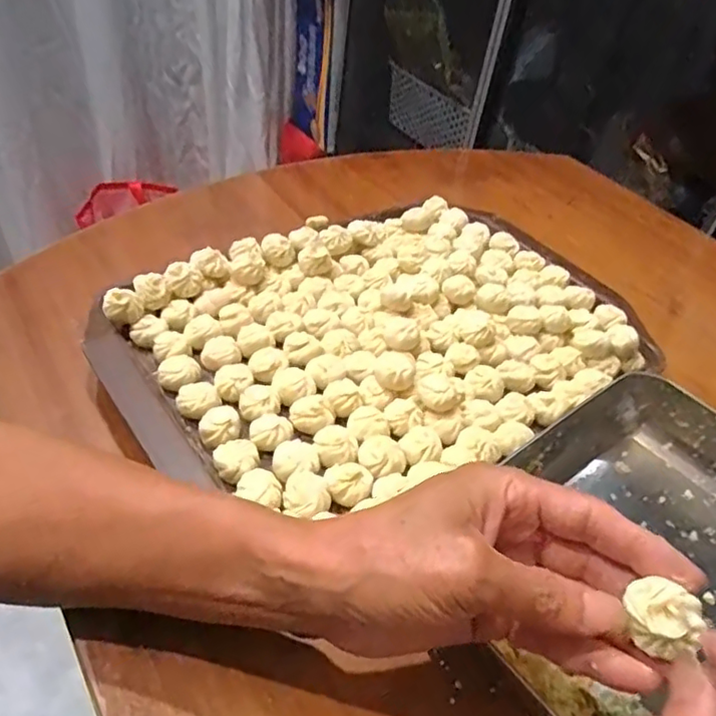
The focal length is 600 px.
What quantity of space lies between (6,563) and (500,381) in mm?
329

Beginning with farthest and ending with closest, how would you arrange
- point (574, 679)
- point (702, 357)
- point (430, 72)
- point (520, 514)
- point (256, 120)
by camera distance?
point (256, 120), point (430, 72), point (702, 357), point (574, 679), point (520, 514)

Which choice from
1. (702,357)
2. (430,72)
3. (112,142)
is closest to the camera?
(702,357)

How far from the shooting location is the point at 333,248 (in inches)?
21.26

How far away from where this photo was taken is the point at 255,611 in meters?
0.259

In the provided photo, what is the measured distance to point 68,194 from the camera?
1.422m

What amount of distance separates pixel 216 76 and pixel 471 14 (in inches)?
26.10

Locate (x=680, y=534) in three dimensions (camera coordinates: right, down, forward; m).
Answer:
(0.213, 0.117, 0.395)

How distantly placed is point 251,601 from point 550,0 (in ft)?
3.437

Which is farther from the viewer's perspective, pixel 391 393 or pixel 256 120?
pixel 256 120

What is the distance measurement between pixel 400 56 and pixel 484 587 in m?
1.294

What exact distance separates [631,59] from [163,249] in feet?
2.609

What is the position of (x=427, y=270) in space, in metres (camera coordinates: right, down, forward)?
(0.061, -0.077, 0.528)

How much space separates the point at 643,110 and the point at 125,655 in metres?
1.031

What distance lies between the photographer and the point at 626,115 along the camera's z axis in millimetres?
980

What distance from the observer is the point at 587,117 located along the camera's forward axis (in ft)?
3.343

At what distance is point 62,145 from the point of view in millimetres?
1345

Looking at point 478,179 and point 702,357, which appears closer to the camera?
point 702,357

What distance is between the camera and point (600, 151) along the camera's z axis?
102.6 cm

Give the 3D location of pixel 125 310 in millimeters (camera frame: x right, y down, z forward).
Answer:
(-170, -35, 440)

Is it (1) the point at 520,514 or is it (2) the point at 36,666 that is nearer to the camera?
(1) the point at 520,514

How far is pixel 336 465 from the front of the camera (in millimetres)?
375

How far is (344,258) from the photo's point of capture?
543 mm
